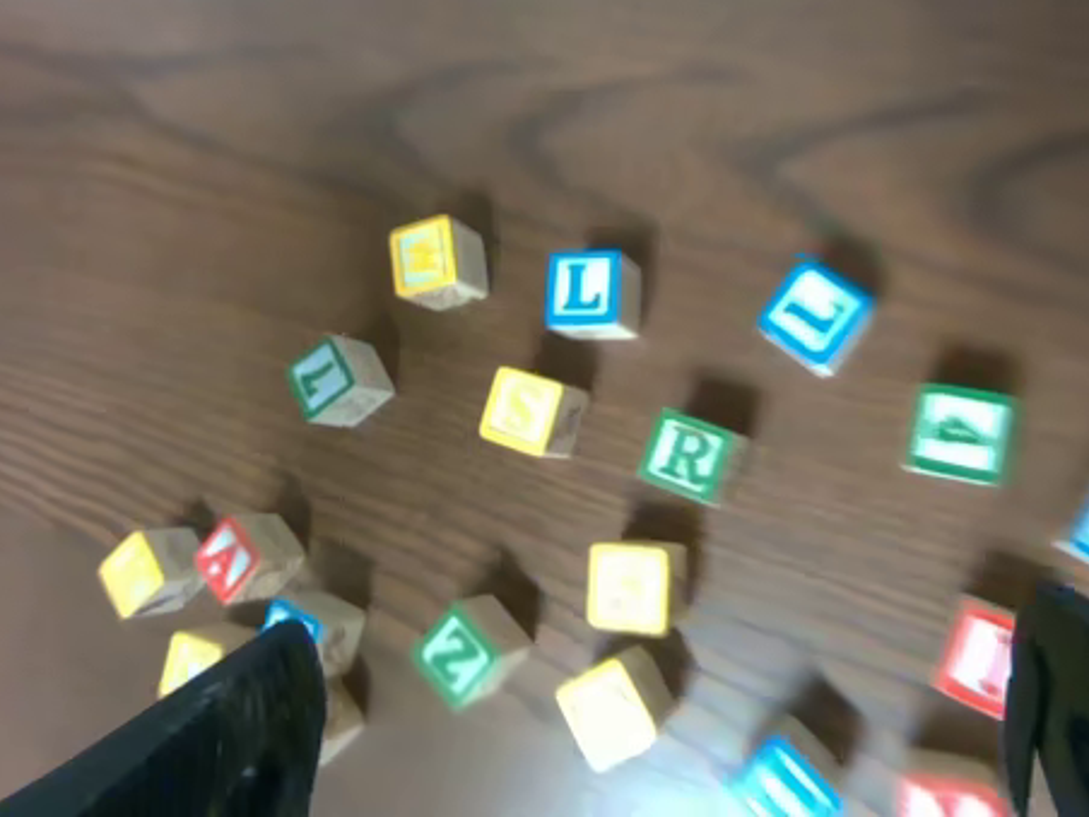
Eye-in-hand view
> When pixel columns are numbered from the right, which object has the smaller column index, the green-edged cube at pixel column 964, row 422 or the yellow-faced cube at pixel column 632, row 567?
the green-edged cube
> Tapping the green-edged cube at pixel column 964, row 422 on its left edge sends it which way, away from the centre or toward the centre of the image?
away from the centre
> Would cropping away the left half of this picture keep the blue cube at pixel column 813, row 321 in view?
yes
> Suppose a fan blew on the blue cube at pixel column 813, row 321 from the side that faces the centre of the picture. Which way would it get pushed, left or right?
right
> When handing tools across in bottom-to-top image order, which of the yellow-faced cube at pixel column 632, row 567 or the green-edged cube at pixel column 964, row 422 passes over first?
the yellow-faced cube
> Compared with the green-edged cube at pixel column 964, row 422, does the yellow-faced cube at pixel column 632, row 567 have more room between it and the photo's top edge?
yes
